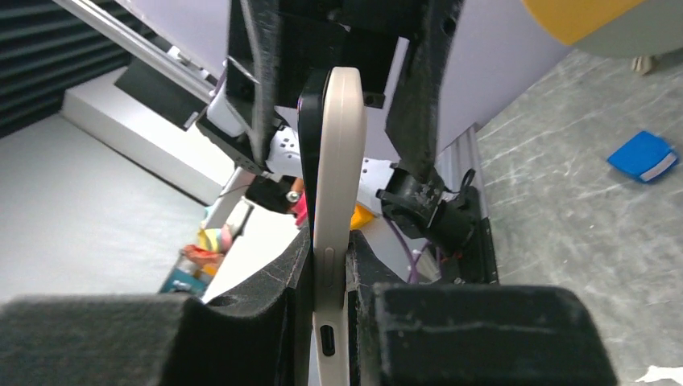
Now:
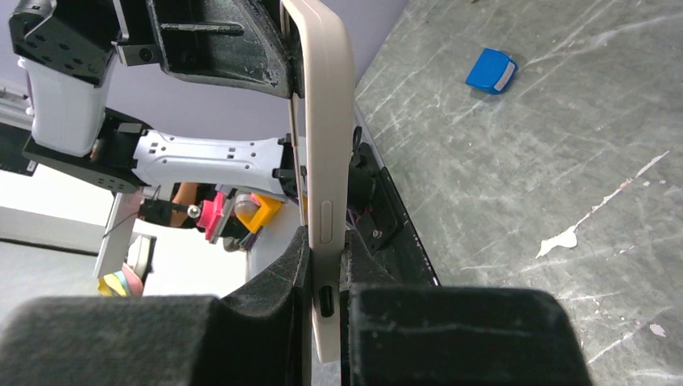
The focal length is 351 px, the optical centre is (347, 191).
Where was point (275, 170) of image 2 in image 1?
[379, 191]
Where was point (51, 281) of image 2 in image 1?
[168, 215]
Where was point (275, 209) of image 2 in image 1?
[365, 220]
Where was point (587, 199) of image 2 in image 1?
out of view
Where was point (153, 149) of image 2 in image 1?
[284, 144]
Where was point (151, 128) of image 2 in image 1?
[288, 125]
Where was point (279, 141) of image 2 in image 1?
[392, 165]
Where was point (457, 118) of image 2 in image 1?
[584, 194]
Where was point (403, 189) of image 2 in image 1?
[500, 247]
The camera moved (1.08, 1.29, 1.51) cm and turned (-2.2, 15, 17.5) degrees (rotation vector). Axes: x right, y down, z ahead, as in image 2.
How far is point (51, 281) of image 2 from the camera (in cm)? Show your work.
In image 1: (168, 215)
Lens distortion: small
With the camera's turn undone = (168, 215) rotated by (2.2, -15, -17.5) degrees = (52, 283)
Parallax in y = 283 - 281 = 2 px, too small to triangulate
Depth ≈ 279.0 cm
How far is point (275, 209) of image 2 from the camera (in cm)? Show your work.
In image 1: (365, 220)
Lens distortion: small
With the camera's turn undone = (365, 220) rotated by (2.2, -15, -17.5) degrees = (280, 214)
Parallax in x = 280 - 275 = 5 px, too small to triangulate
Depth ≈ 87.6 cm
